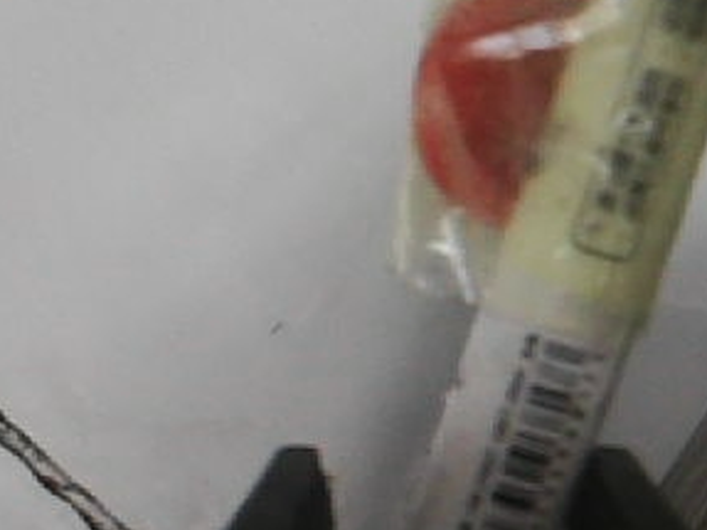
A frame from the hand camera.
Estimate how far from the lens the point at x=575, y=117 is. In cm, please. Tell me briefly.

The camera sees the point at x=575, y=117 at a depth of 11.0 centimetres.

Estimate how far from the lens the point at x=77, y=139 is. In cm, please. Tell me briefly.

The camera sees the point at x=77, y=139 at a depth of 19.9 centimetres.

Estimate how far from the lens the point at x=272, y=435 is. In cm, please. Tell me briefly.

The camera sees the point at x=272, y=435 at a depth of 19.4 centimetres.

